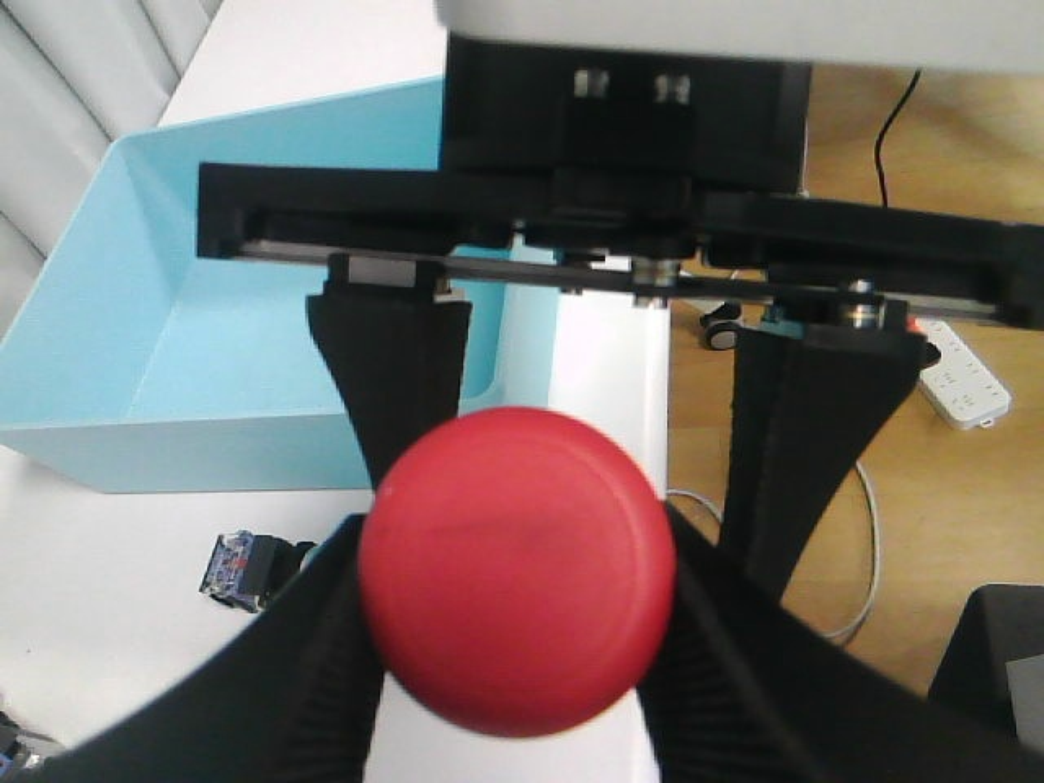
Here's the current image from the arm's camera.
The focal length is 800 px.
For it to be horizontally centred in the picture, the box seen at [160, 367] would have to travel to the right.
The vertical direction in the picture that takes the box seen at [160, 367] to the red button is down.
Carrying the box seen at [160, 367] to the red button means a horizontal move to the right in the frame.
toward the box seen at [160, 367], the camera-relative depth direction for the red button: farther
